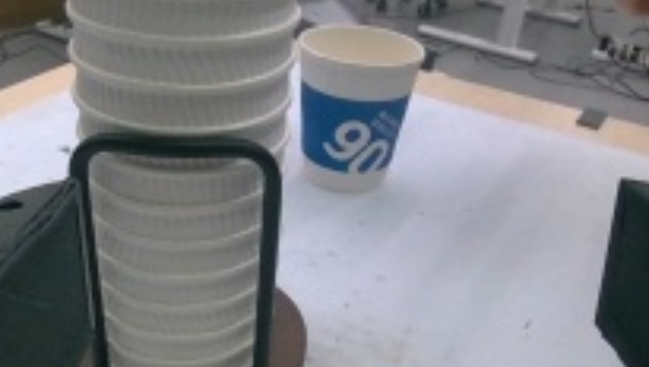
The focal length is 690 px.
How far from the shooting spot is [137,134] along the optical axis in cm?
21.5

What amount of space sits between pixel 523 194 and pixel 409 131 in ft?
0.373

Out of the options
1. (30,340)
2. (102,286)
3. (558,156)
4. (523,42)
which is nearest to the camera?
(30,340)

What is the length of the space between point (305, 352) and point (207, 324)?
64 mm

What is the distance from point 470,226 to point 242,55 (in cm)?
26.0

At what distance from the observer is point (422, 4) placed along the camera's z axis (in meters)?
3.187

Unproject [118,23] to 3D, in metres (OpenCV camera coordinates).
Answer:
(-0.061, -0.047, 0.202)

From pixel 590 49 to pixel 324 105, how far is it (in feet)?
9.252

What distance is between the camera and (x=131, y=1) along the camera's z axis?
7.79 inches

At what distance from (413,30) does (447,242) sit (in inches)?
102.11

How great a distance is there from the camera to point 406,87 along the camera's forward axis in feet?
1.384

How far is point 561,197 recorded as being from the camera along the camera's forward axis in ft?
1.587

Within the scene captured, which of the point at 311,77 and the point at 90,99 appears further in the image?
the point at 311,77

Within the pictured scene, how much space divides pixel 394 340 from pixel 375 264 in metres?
0.063

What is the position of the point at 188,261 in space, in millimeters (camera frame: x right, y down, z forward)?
(-48, 27, 240)

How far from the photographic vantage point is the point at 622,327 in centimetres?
9.8

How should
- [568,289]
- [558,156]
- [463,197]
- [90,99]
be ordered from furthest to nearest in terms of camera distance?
[558,156], [463,197], [568,289], [90,99]

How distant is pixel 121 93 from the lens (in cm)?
21.1

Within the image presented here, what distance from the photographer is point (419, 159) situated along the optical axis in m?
0.512

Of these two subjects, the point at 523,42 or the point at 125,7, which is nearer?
the point at 125,7

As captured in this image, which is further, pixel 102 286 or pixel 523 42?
pixel 523 42

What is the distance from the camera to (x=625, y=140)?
61.4cm

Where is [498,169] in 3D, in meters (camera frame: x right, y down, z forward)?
(0.127, -0.010, 0.512)
